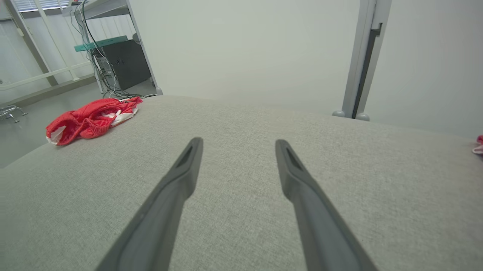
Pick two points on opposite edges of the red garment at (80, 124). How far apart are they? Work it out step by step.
Actual size ≈ 24.5 cm
Edges: (46, 138), (141, 100)
Size in the image = √((141 - 46)² + (138 - 100)²) = 102 px
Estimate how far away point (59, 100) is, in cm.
193.6
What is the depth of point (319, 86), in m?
0.59
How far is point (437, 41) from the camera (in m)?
0.40
